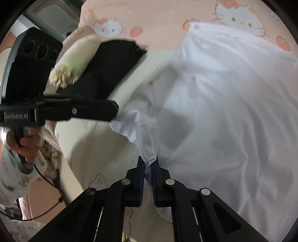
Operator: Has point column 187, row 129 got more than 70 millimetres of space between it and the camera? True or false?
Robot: True
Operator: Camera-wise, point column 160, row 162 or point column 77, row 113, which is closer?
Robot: Point column 77, row 113
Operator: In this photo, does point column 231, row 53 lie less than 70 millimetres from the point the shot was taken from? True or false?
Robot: False
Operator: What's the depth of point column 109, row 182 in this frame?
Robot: 175 millimetres
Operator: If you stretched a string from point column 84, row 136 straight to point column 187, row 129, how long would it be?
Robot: 229 millimetres
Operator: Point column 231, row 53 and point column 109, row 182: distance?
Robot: 348 millimetres
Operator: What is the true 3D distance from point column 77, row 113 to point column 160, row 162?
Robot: 122 millimetres
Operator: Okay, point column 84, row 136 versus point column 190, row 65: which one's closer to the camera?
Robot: Point column 190, row 65
